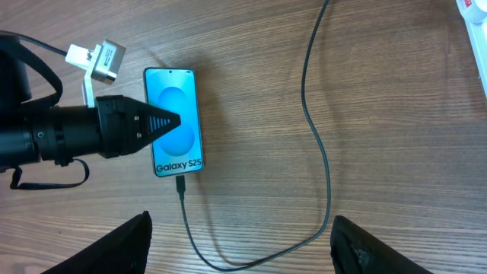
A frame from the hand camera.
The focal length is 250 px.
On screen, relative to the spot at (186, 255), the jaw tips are higher.
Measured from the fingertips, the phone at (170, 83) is 280 mm away.
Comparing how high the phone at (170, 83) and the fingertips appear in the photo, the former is higher.
